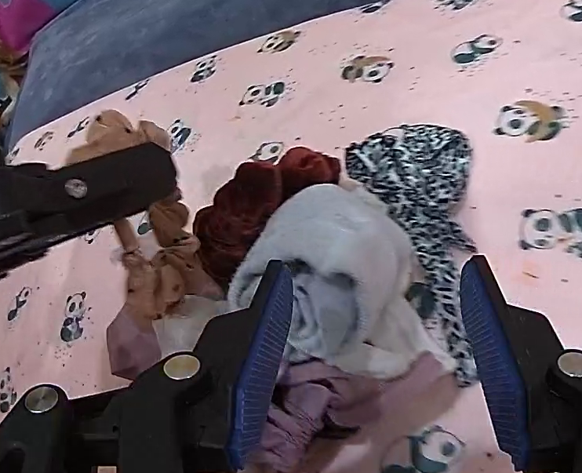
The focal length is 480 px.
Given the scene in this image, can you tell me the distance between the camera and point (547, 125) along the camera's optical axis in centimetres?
21.0

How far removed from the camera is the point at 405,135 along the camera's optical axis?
23.2 cm

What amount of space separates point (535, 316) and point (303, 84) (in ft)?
0.82

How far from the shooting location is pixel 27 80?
0.65 m

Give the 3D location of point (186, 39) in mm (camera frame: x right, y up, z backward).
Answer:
(-124, 215, -510)

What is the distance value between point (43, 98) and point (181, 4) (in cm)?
21.5

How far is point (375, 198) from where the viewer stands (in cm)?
19.7

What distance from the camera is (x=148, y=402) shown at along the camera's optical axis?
0.08m

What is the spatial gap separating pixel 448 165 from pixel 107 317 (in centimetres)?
21.1

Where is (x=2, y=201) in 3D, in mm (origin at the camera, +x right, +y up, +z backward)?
(-61, 5, -89)

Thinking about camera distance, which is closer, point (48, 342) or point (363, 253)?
point (363, 253)

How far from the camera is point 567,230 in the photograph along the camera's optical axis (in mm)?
179

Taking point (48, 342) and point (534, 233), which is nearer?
point (534, 233)

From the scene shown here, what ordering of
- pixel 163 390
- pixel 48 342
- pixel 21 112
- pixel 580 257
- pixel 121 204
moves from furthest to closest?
1. pixel 21 112
2. pixel 48 342
3. pixel 580 257
4. pixel 121 204
5. pixel 163 390

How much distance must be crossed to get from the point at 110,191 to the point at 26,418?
0.230 ft

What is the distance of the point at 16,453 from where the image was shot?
0.220ft

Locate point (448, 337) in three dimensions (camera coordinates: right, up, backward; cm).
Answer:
(6.0, -4.1, -18.2)

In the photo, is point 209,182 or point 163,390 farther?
point 209,182

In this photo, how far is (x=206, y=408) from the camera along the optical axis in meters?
0.08

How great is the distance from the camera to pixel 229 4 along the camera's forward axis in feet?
1.66

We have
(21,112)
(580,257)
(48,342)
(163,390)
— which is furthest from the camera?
(21,112)

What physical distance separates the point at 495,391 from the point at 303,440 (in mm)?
90

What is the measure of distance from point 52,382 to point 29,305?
7.9 centimetres
